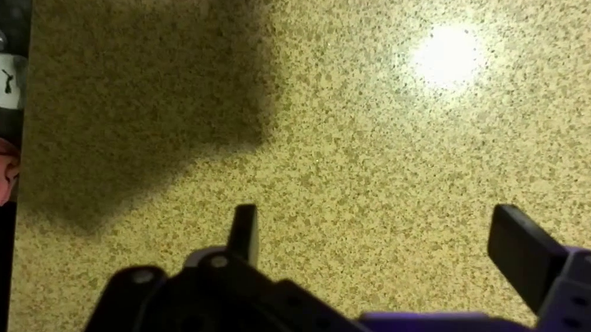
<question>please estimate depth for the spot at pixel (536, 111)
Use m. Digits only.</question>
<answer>0.471</answer>
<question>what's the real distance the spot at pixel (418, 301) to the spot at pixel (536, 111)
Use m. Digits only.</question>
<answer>0.261</answer>
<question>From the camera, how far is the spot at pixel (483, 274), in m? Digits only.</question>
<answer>0.521</answer>
